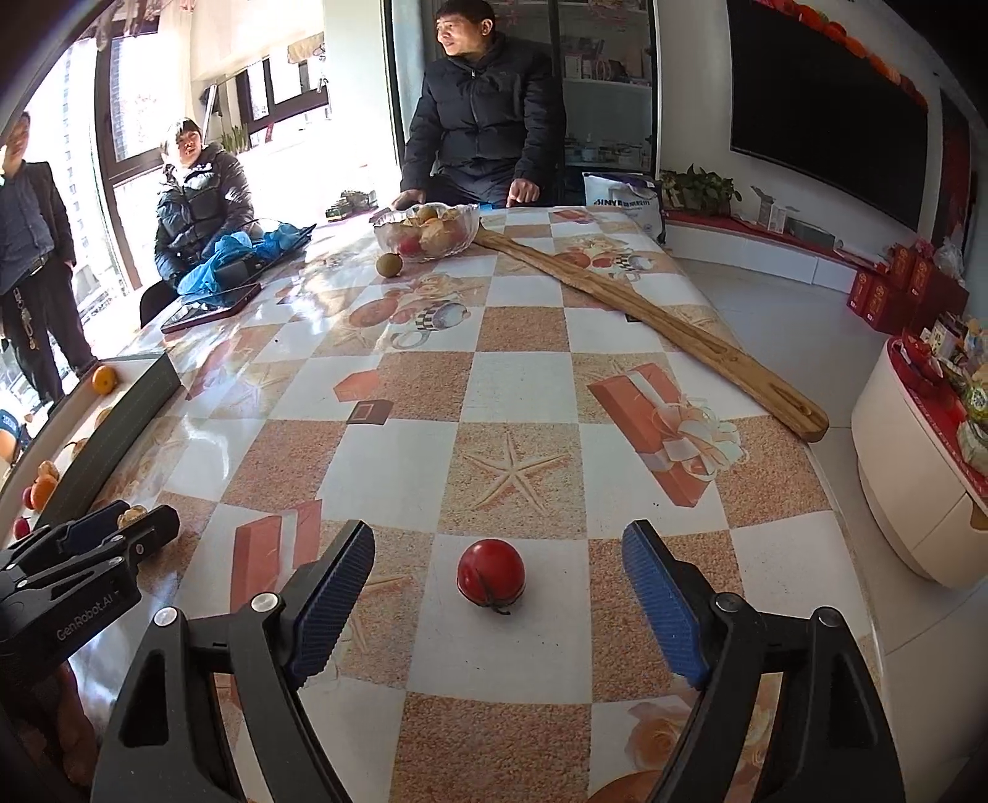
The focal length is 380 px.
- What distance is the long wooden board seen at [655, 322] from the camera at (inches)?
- Estimated at 9.7 inches.
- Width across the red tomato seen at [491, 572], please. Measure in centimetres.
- My estimate is 2.4 centimetres.
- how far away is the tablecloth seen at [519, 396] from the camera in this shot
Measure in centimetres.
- I'd say 21.0 centimetres.
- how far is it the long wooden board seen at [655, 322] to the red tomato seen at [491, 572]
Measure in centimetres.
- 20.7 centimetres
